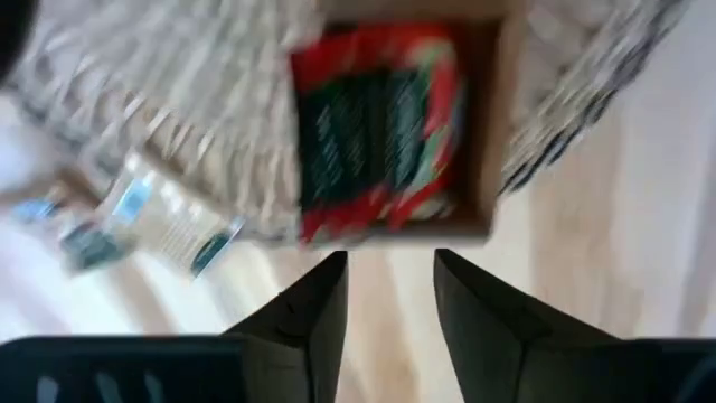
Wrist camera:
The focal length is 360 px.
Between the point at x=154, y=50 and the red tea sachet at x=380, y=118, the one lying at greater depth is the point at x=154, y=50.
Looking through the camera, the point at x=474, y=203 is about 15.1 cm away.
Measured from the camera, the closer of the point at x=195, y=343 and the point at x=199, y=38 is the point at x=195, y=343.
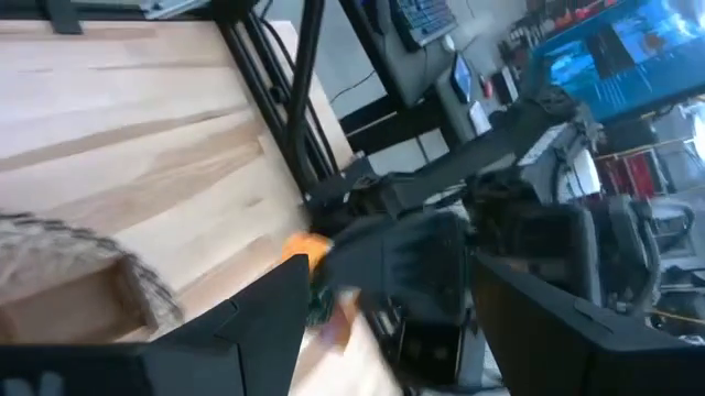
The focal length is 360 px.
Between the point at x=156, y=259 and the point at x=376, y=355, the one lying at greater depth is the point at x=376, y=355.
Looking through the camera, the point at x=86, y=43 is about 40.1 cm away.
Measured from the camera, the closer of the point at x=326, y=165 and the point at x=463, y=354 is the point at x=463, y=354.
